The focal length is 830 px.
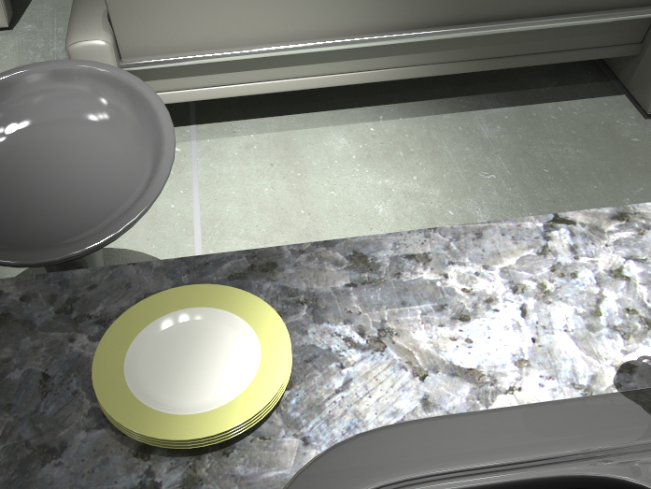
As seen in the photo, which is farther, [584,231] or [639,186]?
[639,186]

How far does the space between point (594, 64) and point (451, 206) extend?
109 centimetres

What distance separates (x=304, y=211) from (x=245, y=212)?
0.19 m

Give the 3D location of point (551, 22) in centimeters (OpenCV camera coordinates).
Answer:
(74, -72, 270)

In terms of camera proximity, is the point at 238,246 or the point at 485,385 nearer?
the point at 485,385

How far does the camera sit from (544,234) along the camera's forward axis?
3.55 feet

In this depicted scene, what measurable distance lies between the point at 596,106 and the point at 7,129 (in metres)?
2.22

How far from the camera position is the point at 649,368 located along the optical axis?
3.01 ft

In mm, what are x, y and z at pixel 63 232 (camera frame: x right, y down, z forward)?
(-436, -20, 1370)

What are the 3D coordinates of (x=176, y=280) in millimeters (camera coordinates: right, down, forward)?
(-187, 44, 1037)

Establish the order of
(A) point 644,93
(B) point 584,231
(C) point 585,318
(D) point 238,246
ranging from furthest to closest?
(A) point 644,93 → (D) point 238,246 → (B) point 584,231 → (C) point 585,318

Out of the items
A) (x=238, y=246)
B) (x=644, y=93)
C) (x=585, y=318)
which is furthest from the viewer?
(x=644, y=93)

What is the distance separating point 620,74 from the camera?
3112mm

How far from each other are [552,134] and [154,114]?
1.83 metres

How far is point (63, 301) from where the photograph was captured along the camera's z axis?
101 centimetres

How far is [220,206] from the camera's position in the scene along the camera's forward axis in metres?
2.69

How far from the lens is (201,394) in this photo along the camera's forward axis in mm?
884

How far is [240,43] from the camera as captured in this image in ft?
8.57

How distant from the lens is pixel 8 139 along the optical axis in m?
1.54

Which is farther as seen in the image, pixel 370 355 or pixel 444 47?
pixel 444 47

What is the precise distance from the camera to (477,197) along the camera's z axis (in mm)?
2685

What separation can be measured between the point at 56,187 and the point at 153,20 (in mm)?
1158

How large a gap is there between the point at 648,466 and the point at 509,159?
208 centimetres
